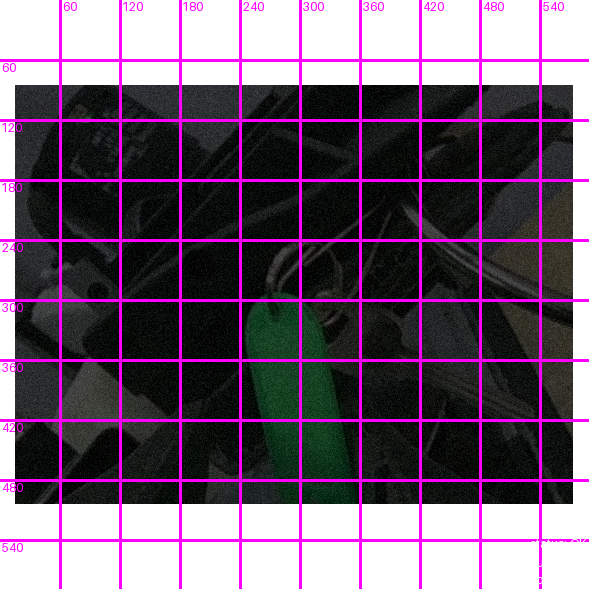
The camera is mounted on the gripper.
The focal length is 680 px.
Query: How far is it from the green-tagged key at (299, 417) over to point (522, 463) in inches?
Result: 15.1
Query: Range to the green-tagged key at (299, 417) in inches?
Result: 4.9
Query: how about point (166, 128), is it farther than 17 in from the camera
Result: No
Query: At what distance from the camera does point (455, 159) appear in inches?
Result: 4.8
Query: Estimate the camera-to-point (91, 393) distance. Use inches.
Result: 8.0
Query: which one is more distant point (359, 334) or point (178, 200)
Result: point (178, 200)
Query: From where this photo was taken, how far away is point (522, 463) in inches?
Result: 18.2
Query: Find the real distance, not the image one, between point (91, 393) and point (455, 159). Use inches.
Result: 5.2
